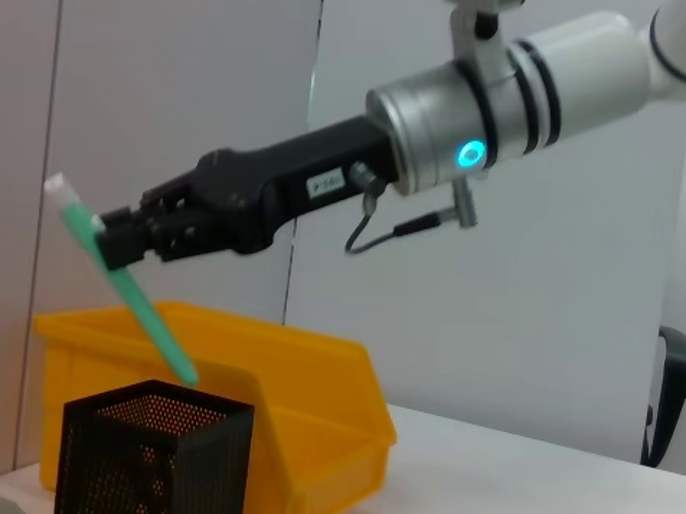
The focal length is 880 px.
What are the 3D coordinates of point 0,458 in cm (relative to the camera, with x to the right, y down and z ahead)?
(-23.9, 14.1, 62.7)

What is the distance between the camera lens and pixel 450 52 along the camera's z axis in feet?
3.004

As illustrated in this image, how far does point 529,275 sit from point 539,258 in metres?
0.021

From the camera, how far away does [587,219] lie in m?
0.888

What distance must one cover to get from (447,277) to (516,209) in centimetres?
10.3

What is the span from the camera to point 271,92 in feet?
2.919

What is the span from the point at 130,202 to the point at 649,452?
160.2cm

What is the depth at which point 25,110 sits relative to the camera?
589 millimetres

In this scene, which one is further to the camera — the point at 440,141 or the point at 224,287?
the point at 224,287

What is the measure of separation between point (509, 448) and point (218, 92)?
1.408 ft

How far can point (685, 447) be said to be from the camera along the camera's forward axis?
227.9 centimetres

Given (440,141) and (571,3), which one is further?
(571,3)

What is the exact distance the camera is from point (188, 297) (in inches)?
31.85

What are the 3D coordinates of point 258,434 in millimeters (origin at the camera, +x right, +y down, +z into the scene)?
(-48, 101, 505)

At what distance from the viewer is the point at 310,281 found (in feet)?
3.235

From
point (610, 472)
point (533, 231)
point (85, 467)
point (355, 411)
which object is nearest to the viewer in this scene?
point (85, 467)

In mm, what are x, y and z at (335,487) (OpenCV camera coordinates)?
(-5, 143, 552)

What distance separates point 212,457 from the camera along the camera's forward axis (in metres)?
0.452

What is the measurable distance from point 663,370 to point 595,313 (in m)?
1.121

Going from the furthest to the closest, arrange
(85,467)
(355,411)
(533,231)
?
(533,231) → (355,411) → (85,467)

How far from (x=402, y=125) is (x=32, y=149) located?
280 mm

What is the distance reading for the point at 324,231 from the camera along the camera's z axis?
0.976 metres
